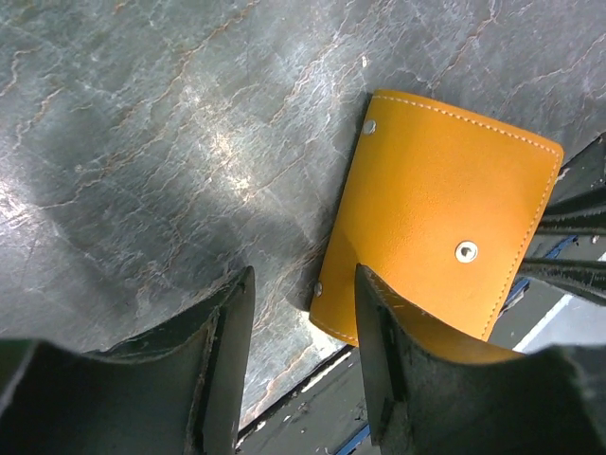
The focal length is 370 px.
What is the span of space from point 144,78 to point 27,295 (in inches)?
3.01

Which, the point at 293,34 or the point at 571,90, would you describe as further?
the point at 571,90

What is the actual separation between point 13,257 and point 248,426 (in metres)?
0.12

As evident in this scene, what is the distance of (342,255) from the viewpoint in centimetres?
15.9

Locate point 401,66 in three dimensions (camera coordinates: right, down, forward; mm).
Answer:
(41, -72, 164)

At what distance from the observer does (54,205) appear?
111 millimetres

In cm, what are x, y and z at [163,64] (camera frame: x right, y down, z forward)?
(-4.6, -5.2, 11.6)

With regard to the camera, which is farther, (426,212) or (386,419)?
(426,212)

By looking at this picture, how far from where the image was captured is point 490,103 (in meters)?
0.20

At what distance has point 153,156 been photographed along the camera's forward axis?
122 mm

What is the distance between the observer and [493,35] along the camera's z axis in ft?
0.62

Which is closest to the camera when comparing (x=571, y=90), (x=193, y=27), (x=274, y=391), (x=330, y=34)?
(x=193, y=27)

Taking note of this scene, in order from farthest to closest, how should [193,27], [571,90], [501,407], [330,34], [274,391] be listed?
[571,90] > [274,391] > [330,34] > [193,27] > [501,407]

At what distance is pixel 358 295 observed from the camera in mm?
138

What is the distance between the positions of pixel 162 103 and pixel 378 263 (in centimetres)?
9.9

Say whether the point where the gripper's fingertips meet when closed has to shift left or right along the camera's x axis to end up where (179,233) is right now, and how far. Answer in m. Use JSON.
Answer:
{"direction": "left", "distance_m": 0.044}

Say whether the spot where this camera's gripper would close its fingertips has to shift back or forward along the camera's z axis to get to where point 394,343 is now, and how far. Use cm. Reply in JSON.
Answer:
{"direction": "back", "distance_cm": 6.6}

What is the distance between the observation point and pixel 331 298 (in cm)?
16.1

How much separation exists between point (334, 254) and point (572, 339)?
318mm

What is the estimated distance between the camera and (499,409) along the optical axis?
4.4cm

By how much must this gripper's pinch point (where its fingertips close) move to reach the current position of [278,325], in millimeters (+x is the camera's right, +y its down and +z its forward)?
(-11, 24, 19)

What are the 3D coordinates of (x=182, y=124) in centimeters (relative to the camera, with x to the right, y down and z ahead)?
(-4.2, -3.5, 12.4)

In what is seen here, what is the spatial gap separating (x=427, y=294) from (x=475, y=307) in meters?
0.02

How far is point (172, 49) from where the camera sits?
0.12 metres

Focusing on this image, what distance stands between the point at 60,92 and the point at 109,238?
4.6 centimetres

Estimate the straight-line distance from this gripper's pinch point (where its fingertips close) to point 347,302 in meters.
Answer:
0.02

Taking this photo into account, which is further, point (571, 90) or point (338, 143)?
point (571, 90)
